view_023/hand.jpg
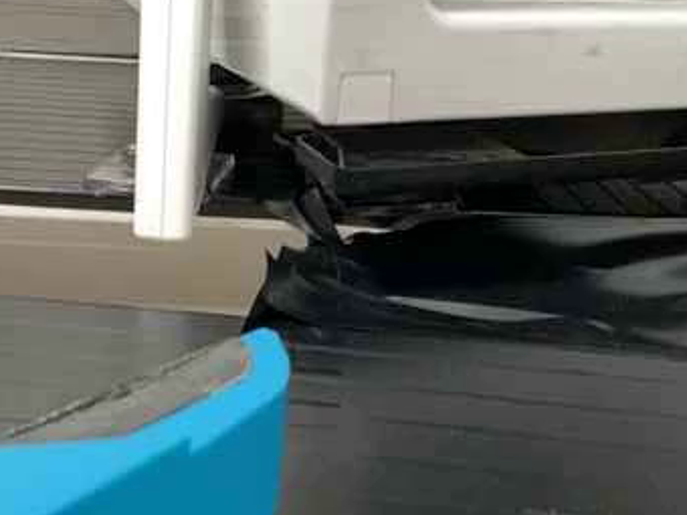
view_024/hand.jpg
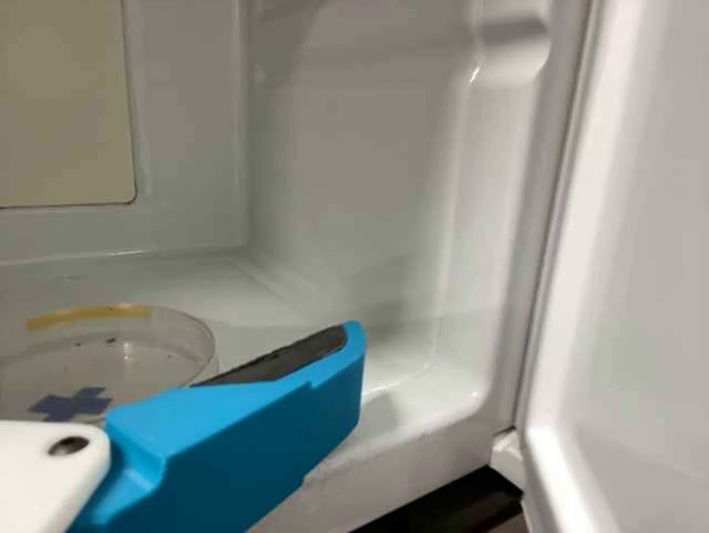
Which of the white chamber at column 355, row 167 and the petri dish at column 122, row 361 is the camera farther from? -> the white chamber
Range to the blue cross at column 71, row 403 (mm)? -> ~197 millimetres
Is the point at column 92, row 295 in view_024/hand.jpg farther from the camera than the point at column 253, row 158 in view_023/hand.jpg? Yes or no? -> no
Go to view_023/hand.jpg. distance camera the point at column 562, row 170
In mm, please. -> ~338 millimetres
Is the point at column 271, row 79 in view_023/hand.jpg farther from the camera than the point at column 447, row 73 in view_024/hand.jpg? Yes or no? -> yes
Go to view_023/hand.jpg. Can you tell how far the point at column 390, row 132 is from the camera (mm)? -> ~326 millimetres
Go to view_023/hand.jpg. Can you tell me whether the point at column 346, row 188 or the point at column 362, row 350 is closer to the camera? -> the point at column 362, row 350
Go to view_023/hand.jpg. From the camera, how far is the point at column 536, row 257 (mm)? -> ~351 millimetres
